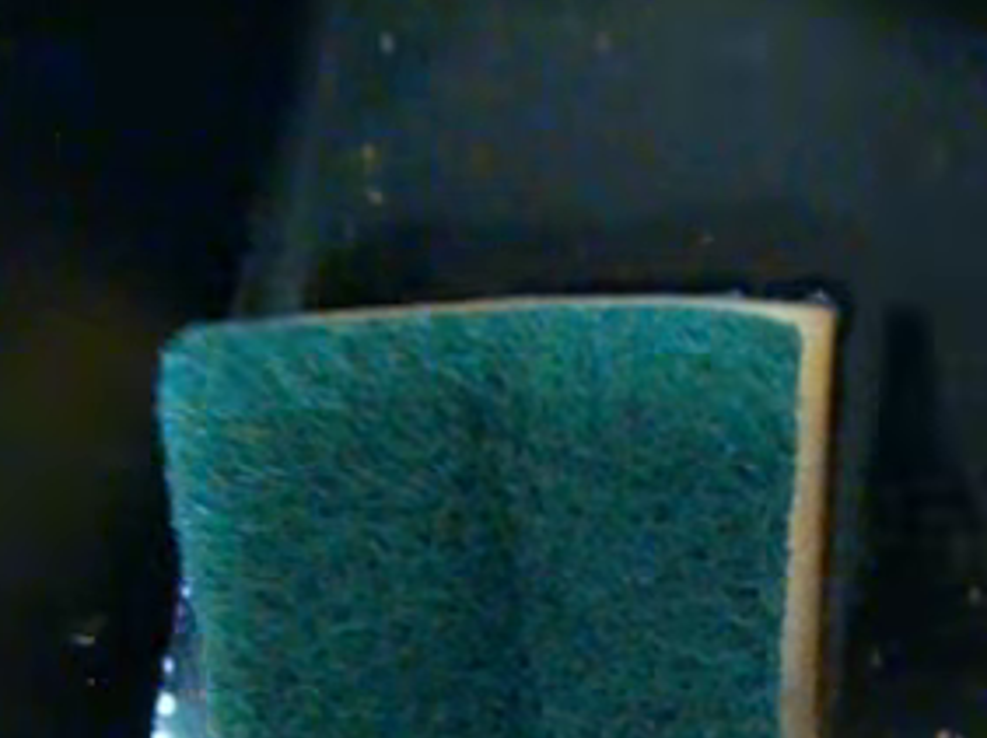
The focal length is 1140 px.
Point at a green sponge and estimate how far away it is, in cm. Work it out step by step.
Pixel: (502, 484)
Edge pixels: (218, 731), (817, 731)
Apparent size = 817 − 218 = 599 px
True size ≈ 5.2 cm
Distance = focal length × true size / apparent size = 1140 × 5.2 / 599 = 9.9 cm
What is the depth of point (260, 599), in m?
0.098
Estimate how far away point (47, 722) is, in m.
0.109
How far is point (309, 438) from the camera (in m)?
0.097
